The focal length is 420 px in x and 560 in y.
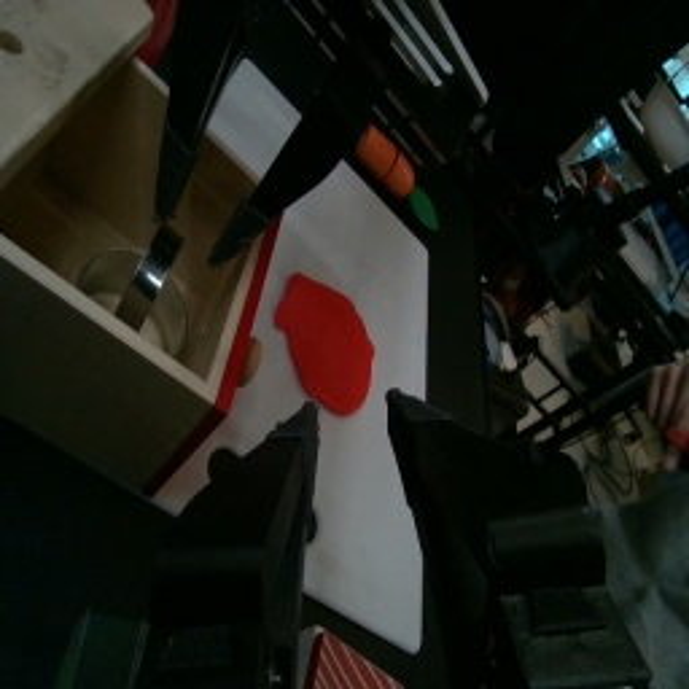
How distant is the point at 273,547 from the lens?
0.077 metres

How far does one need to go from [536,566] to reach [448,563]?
4.0 cm

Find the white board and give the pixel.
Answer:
(407, 283)

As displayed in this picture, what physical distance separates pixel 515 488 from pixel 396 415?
55mm

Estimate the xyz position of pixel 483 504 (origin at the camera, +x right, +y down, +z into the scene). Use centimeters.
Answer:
(2.5, 2.2, 7.8)

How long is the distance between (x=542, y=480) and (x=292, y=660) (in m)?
0.065

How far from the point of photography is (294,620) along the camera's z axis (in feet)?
0.338

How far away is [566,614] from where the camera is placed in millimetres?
69

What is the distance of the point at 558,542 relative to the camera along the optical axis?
0.235ft

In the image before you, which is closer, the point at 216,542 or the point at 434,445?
the point at 216,542

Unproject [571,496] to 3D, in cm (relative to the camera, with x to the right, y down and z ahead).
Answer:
(4.1, 2.0, 7.6)

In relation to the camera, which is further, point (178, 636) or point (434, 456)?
point (434, 456)

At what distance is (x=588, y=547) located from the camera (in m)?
0.072

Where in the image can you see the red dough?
[329,343]

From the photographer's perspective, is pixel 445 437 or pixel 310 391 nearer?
pixel 445 437

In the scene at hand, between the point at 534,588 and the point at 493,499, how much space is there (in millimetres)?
13

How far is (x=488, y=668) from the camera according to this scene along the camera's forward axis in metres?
0.078

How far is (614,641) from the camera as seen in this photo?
66 mm

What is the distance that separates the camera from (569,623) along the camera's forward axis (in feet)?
0.223
